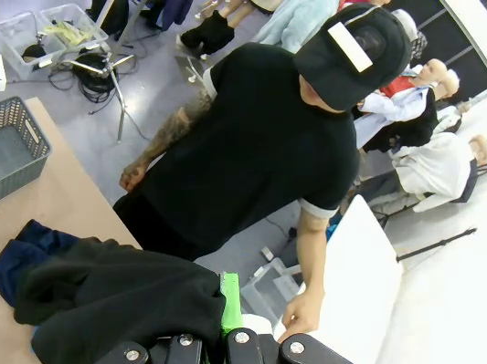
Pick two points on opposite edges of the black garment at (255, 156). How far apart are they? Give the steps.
True size ≈ 42.9 cm
Edge pixels: (198, 123), (337, 205)
Apparent size = sqrt((337 - 198)^2 + (205 - 123)^2) = 161 px
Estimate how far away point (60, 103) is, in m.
1.897
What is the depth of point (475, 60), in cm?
369.1
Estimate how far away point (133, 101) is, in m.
2.267
